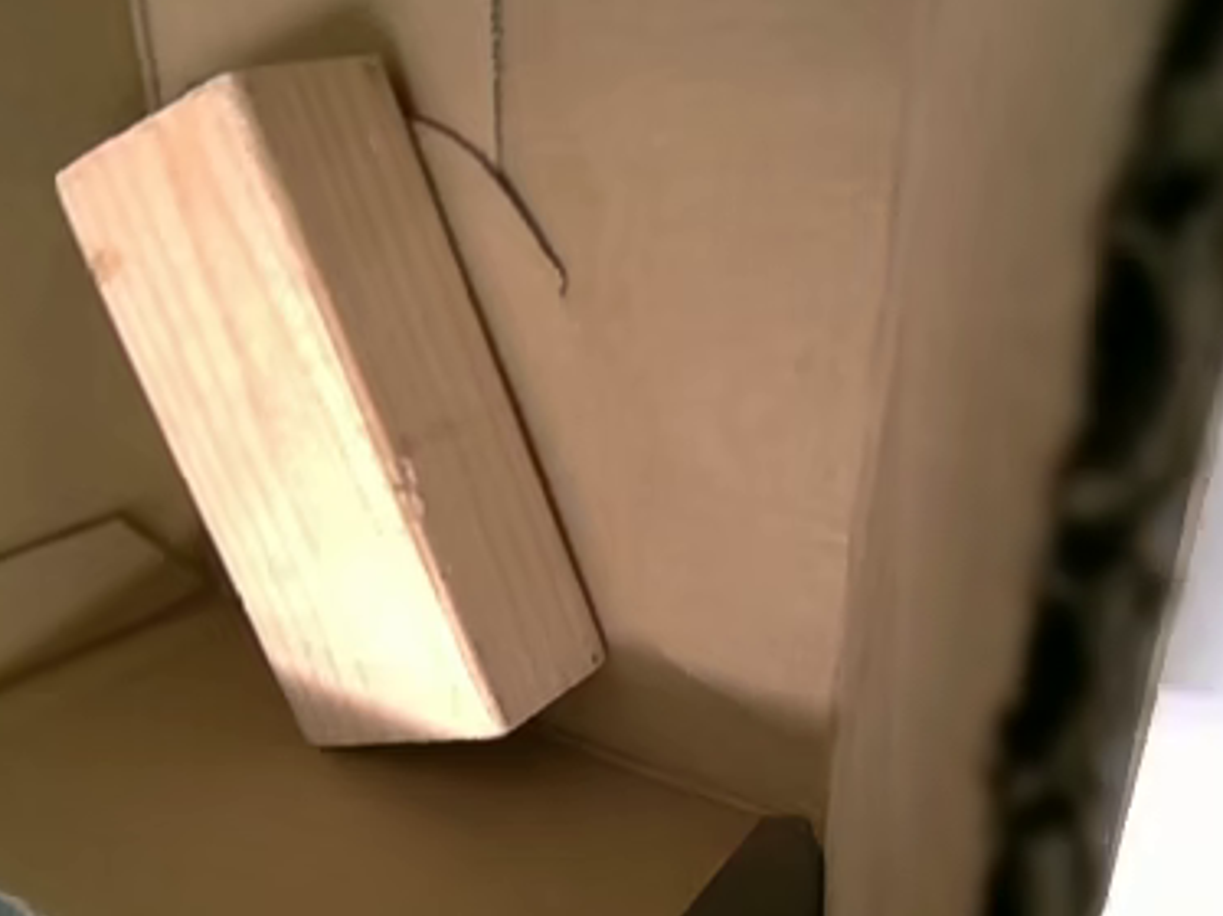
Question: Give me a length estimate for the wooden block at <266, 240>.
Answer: close to 0.122 m

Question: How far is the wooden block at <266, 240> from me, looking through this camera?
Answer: Around 0.221 m.

